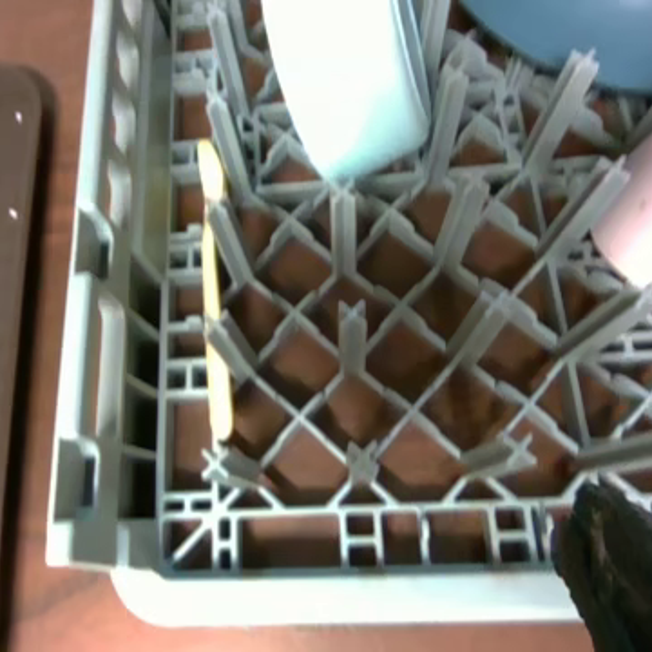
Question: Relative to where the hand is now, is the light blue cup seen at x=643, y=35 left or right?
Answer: right

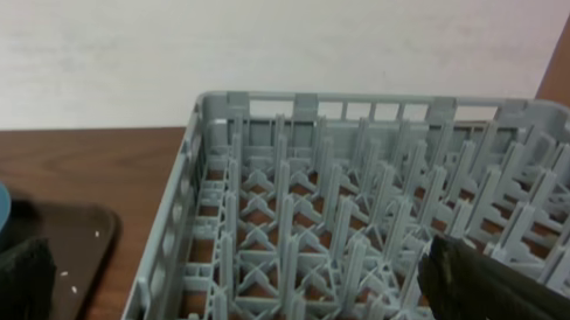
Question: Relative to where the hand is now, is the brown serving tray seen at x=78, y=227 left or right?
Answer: left

